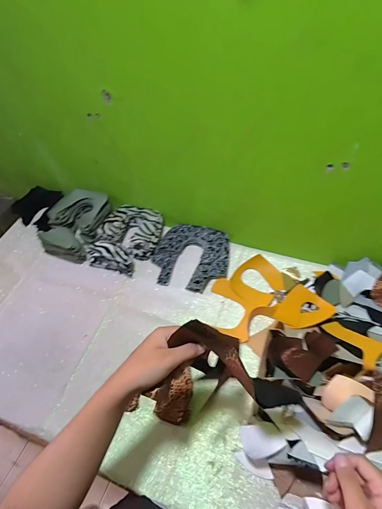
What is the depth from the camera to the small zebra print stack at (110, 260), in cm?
75.5
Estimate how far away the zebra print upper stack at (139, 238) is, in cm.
80.1
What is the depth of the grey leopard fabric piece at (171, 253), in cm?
75.2
